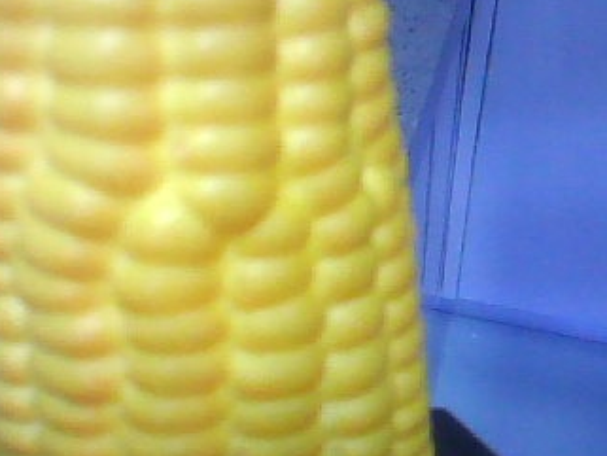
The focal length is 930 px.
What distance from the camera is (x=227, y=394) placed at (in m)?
0.08

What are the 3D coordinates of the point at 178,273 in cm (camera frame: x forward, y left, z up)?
(7.3, 1.0, -0.4)

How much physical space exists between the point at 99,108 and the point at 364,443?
0.04 meters

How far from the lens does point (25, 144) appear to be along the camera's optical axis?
0.233 feet

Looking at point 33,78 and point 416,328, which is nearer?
point 33,78

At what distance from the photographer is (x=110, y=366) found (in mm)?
75

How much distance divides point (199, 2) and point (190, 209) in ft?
0.05

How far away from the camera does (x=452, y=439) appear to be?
3.89 inches

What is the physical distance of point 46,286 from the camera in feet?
0.24

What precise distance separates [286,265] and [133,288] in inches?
0.50

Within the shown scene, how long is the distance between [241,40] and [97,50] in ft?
0.04

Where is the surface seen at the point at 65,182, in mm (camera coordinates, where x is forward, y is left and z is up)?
(71, 18, 4)

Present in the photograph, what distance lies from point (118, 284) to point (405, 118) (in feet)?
1.50

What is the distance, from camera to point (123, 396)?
0.08 metres

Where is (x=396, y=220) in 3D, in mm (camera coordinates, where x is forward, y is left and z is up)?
(84, -8, 1)

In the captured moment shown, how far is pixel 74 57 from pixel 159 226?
0.047 ft

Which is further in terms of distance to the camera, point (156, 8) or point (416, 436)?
point (416, 436)

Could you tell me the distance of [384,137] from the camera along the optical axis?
0.08m

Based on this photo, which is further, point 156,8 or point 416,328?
point 416,328

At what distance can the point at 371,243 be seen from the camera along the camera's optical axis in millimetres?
81

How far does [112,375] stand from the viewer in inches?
2.96
